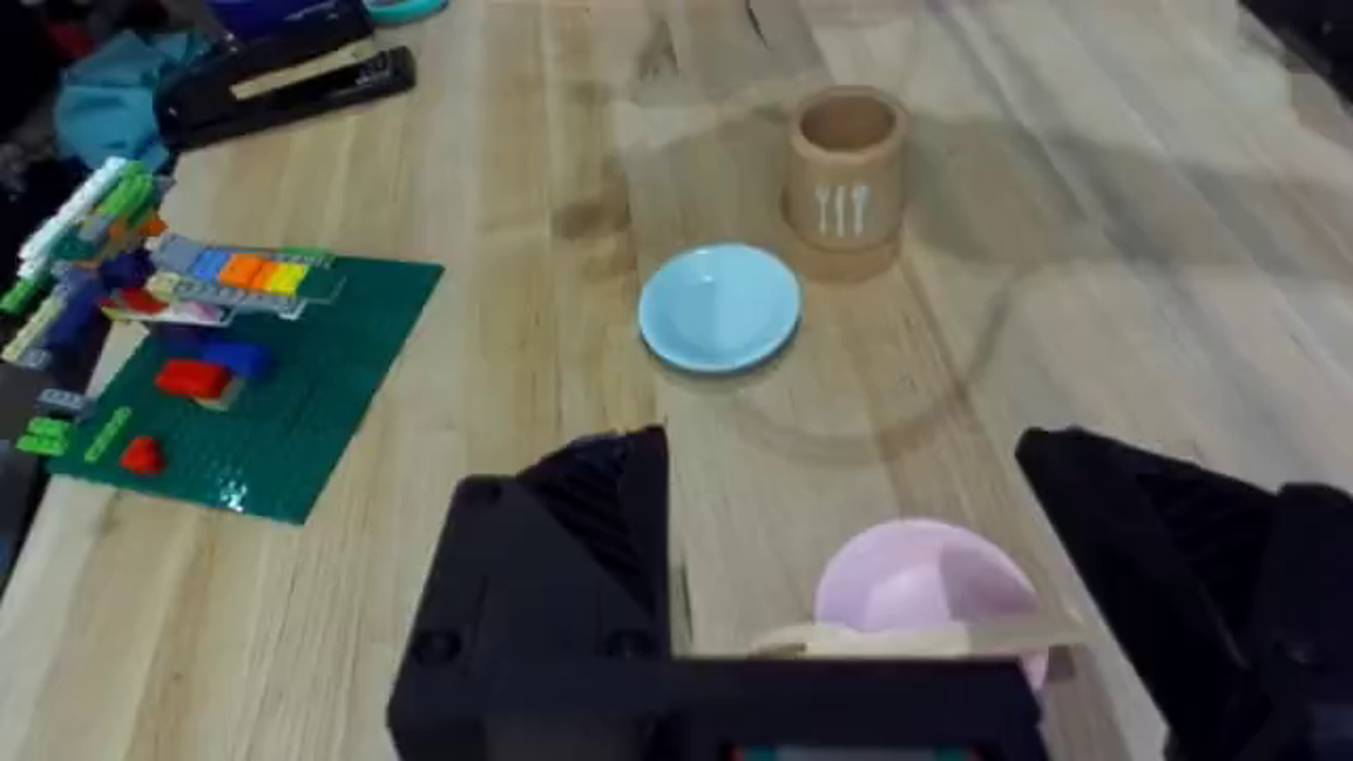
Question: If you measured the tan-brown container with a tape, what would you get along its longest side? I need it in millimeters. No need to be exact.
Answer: 78

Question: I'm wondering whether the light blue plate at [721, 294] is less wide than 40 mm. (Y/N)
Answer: N.

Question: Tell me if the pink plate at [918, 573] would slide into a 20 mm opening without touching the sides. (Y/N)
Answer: N.

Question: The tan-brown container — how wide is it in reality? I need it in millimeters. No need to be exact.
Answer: 51

